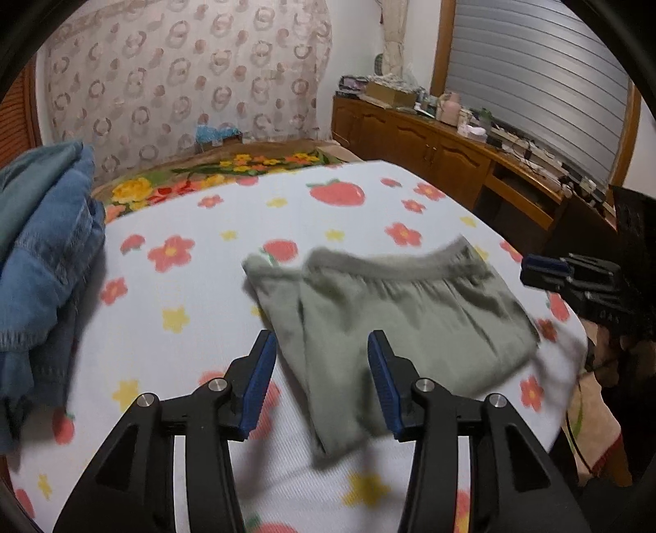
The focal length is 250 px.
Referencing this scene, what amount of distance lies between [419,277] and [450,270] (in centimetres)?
3.3

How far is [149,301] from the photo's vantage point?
17.9cm

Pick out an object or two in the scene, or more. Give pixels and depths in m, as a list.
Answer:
- flowered white sheet [197, 295]: 0.189 m
- wooden cabinet [443, 156]: 1.187 m

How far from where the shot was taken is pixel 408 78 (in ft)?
4.66

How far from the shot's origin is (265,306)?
0.17 meters

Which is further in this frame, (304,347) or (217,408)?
(304,347)

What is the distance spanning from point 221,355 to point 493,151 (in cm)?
143.5

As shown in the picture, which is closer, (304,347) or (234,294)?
(304,347)

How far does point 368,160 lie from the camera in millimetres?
1726

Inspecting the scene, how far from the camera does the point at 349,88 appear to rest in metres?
1.61

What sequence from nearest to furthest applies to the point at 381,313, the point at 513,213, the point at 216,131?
1. the point at 381,313
2. the point at 513,213
3. the point at 216,131

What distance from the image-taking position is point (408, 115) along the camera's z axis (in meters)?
1.30

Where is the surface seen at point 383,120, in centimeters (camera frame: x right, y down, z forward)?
(41.8, -105.7, 144.9)

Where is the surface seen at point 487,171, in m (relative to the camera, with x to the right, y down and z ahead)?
(0.828, -0.531, 0.999)

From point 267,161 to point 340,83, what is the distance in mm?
1300

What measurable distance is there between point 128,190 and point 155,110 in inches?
36.45

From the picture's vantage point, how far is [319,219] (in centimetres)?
27.5

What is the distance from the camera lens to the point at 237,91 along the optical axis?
55.68 inches
